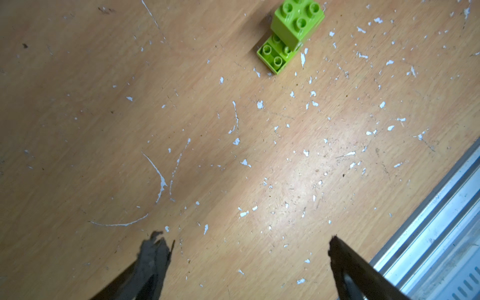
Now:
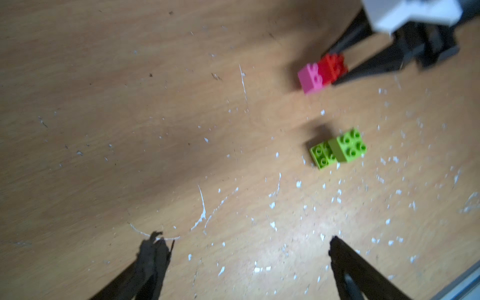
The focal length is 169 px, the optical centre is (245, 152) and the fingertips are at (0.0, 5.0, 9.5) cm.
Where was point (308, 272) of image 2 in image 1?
[300, 195]
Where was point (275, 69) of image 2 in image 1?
out of view
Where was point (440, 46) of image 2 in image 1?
out of view
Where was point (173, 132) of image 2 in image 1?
[87, 106]
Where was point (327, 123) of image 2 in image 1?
[273, 8]
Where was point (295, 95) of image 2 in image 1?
out of view
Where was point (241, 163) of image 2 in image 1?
[183, 109]
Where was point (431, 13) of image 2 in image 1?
out of view
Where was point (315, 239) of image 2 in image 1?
[298, 158]
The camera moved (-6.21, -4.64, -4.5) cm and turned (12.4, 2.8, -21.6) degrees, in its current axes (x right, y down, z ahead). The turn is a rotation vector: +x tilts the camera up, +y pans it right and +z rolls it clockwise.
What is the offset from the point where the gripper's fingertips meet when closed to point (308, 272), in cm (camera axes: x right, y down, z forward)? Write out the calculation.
Match in image 1: (300, 195)
Lens distortion: small
Corrected for the turn = (300, 195) rotated by (-12.4, -2.8, 21.6) degrees = (268, 253)
Disparity in x = 268 - 308 = -40 px
Pixels from centre = 268 - 245 = 23 px
Depth = (focal length * move right - pixels from centre * move ahead) / disparity = (169 * (-6.21) - 23 * (-4.5)) / (-40) = (-1049.49 - (-103.5)) / (-40) = -945.99 / (-40) = 23.6 cm
Right of the camera ≈ 8.7 cm
Down from the camera ≈ 15.7 cm
From the fingertips = (right, down, depth) - fingertips = (8.7, 15.7, 23.6) - (0.0, 5.0, 9.5) = (8.7, 10.7, 14.1) cm
Would closing now pinch that exact spot? no
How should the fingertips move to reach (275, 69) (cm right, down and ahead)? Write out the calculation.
Match in image 1: out of view, so can't triangulate
Depth by eye ≈ 27.3 cm
Right of the camera ≈ 4.9 cm
Down from the camera ≈ -12.6 cm
From the fingertips = (right, down, depth) - fingertips = (4.9, -12.6, 27.3) - (0.0, 5.0, 9.5) = (4.9, -17.6, 17.8) cm
Would closing now pinch that exact spot? no
